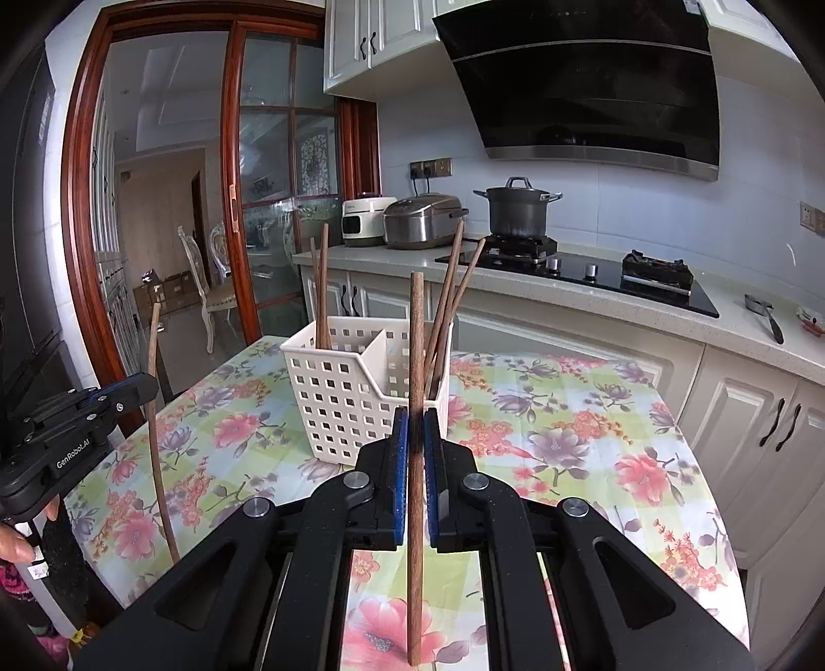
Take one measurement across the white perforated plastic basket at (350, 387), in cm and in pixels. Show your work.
Physical size ≈ 16.1 cm
Edges: (344, 317), (344, 463)
Size in the image = 463 − 317 = 146 px
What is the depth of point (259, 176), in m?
1.254
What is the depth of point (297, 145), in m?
1.345
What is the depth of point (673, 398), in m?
0.534
